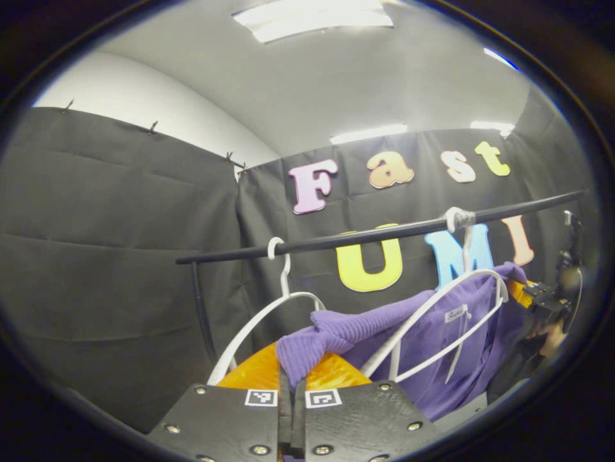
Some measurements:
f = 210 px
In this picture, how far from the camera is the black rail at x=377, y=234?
The range from the camera to the black rail at x=377, y=234 is 26 cm.
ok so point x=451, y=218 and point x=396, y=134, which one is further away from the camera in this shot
Between point x=451, y=218 and point x=396, y=134, the object deeper in the scene is point x=396, y=134.
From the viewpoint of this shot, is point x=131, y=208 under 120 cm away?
Yes
